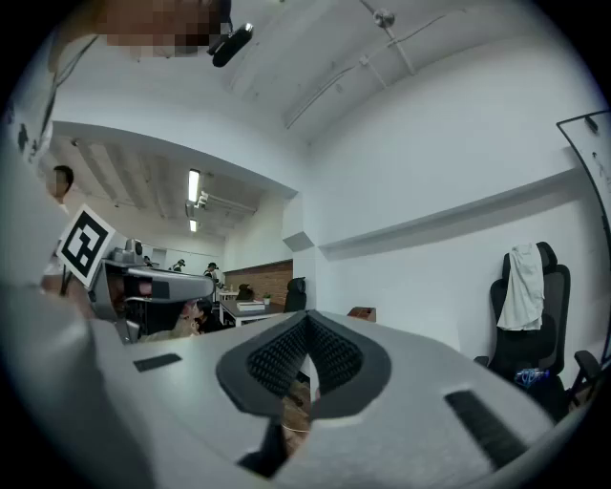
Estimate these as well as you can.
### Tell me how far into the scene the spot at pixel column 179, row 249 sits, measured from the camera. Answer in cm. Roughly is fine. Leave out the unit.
443

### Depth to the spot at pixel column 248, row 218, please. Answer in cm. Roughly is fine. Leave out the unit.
381

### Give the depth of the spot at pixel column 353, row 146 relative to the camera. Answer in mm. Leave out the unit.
1354

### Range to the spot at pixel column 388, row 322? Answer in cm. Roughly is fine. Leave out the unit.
96

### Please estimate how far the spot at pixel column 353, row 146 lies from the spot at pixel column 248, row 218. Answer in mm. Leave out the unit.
3263

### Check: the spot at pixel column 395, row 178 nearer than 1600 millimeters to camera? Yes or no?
Yes.

